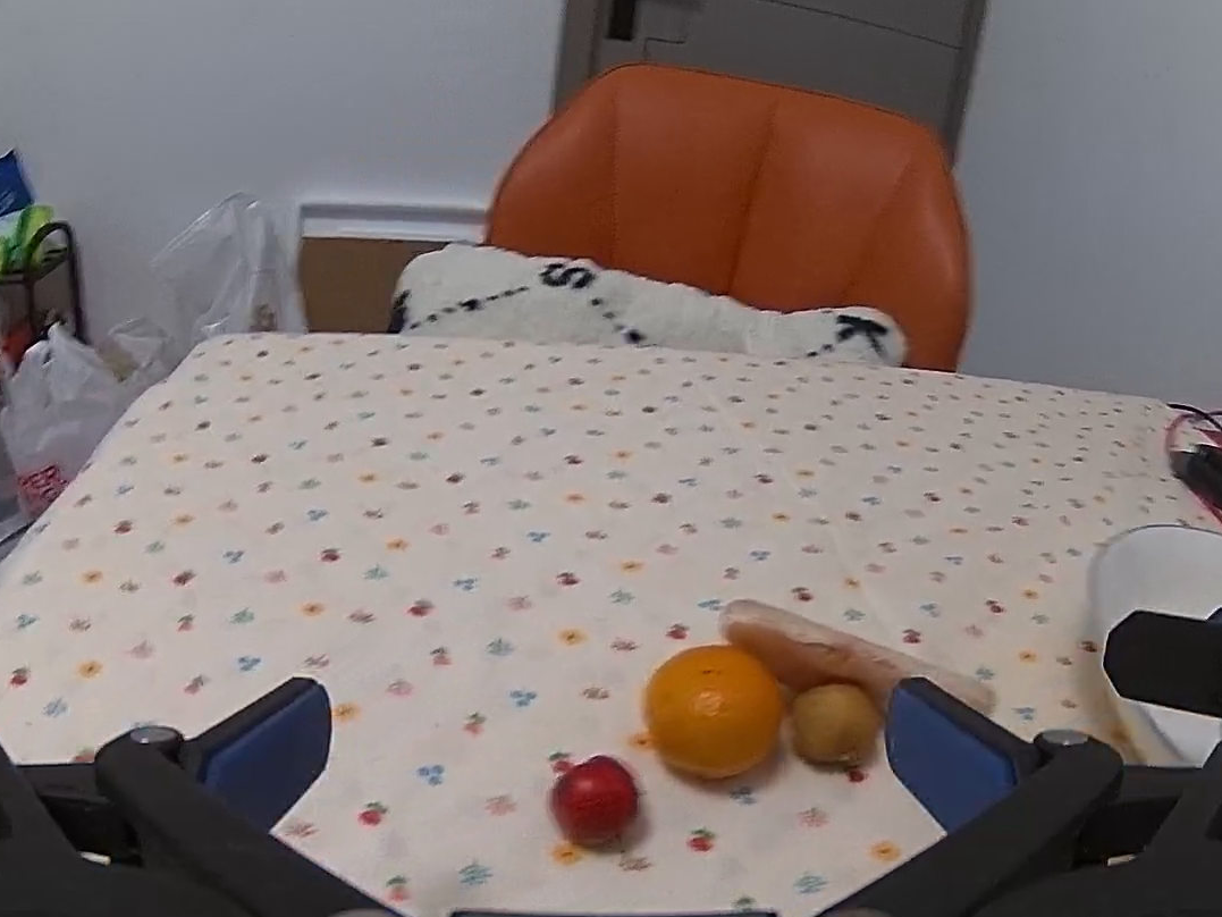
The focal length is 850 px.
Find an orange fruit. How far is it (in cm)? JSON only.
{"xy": [711, 701], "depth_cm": 22.3}
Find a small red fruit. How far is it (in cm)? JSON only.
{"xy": [592, 799], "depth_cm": 20.2}
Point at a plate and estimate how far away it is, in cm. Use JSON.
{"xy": [1165, 569], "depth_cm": 31.3}
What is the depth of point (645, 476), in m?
0.381
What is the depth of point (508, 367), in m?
0.468
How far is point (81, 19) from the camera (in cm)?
125.7
